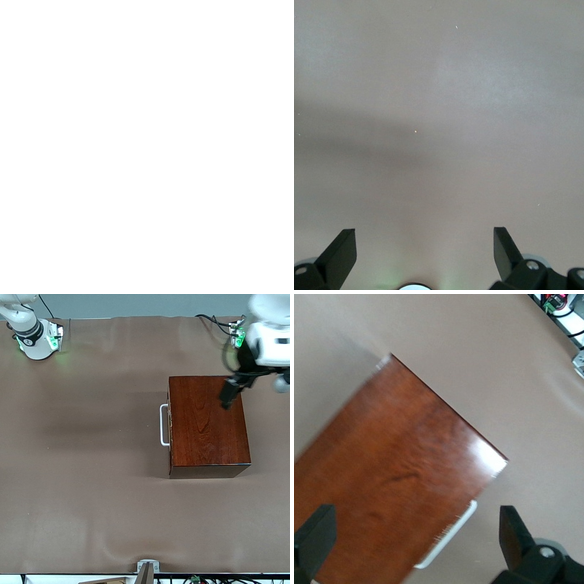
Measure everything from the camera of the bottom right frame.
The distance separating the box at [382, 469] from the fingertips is 28.2 centimetres.
